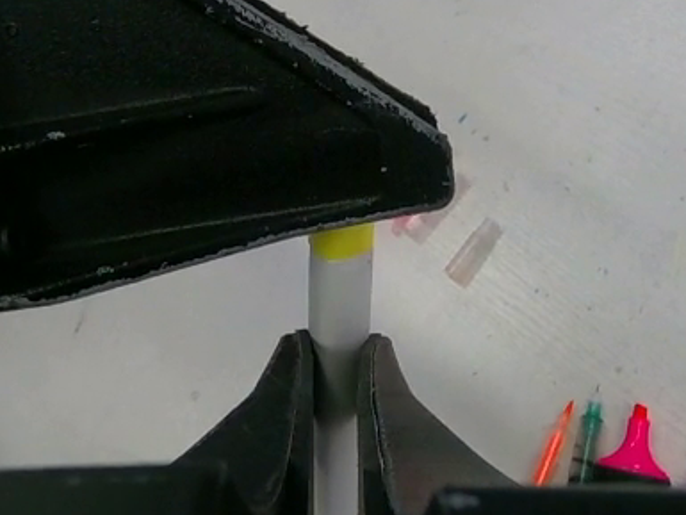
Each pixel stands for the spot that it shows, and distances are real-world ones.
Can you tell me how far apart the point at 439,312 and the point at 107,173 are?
24.2 centimetres

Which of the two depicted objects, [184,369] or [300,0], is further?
[300,0]

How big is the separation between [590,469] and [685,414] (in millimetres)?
44

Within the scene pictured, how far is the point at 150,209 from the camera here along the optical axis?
0.363ft

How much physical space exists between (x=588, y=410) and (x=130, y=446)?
0.231 metres

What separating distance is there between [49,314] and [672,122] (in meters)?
0.362

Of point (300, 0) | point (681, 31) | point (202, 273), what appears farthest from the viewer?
point (300, 0)

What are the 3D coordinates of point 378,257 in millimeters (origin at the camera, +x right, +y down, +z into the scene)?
(18, 0, 354)

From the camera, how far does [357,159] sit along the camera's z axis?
0.369 ft

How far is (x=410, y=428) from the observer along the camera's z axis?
96 millimetres

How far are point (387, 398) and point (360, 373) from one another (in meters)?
0.021

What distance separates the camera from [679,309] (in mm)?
293

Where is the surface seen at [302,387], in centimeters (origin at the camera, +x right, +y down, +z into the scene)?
(-0.7, 2.1, 11.3)

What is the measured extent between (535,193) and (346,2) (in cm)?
17.9

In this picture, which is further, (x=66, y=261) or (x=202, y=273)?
(x=202, y=273)

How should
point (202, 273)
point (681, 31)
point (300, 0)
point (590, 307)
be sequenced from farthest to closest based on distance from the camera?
point (300, 0) → point (202, 273) → point (681, 31) → point (590, 307)

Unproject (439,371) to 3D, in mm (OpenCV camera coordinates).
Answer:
(44, 52, 322)

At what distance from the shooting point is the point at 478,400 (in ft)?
1.019

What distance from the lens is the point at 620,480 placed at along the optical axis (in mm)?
267

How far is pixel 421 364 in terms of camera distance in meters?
0.326

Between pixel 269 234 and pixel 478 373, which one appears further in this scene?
pixel 478 373

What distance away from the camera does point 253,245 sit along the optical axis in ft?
0.374

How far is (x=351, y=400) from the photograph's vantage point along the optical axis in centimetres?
13.4
